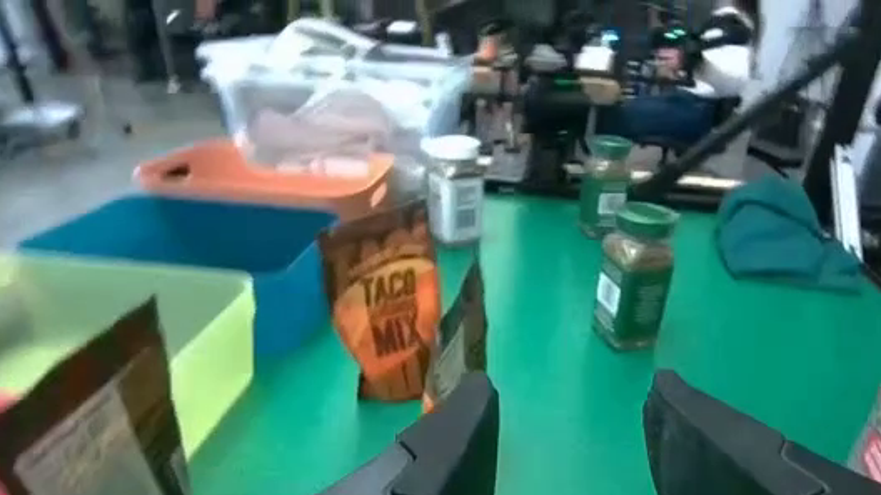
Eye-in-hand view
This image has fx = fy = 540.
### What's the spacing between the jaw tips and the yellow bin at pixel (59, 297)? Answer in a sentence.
The Euclidean distance from the gripper fingertips to the yellow bin at pixel (59, 297) is 404 millimetres.

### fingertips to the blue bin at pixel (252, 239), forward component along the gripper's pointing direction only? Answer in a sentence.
Measured along the approach axis, the fingertips are short of the blue bin at pixel (252, 239) by 365 millimetres.

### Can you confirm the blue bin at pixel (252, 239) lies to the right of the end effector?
no

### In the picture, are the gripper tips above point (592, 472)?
Yes.

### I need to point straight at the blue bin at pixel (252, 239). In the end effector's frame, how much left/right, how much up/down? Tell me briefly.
The gripper should go 245 millimetres left and 51 millimetres down.

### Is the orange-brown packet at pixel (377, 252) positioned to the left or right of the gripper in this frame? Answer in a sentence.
To bring the tool in line with the orange-brown packet at pixel (377, 252), nudge it left.

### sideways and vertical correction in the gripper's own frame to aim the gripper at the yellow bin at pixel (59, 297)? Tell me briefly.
Move the gripper 319 millimetres left and 62 millimetres down.

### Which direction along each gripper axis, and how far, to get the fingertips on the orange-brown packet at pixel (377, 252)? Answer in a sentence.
The gripper should go 91 millimetres left, 21 millimetres down and 201 millimetres forward.

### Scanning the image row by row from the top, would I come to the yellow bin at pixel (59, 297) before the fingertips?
Yes.

